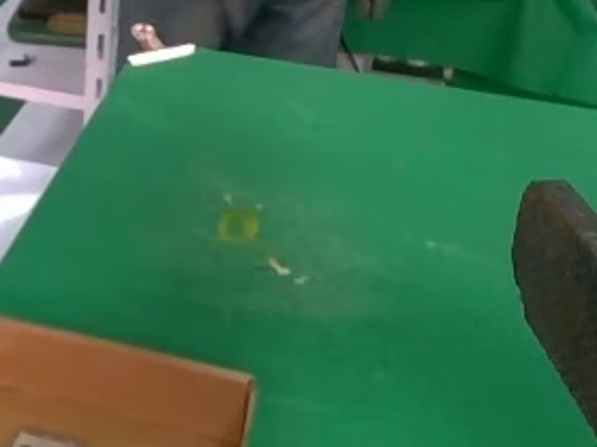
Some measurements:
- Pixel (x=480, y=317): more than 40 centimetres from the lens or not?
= Yep
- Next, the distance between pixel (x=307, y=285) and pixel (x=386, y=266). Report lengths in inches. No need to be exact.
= 3
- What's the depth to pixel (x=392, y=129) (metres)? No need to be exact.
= 0.89
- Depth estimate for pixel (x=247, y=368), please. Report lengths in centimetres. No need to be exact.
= 63
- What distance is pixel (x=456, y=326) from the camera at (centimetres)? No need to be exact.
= 69
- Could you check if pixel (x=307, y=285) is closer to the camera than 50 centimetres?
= Nope
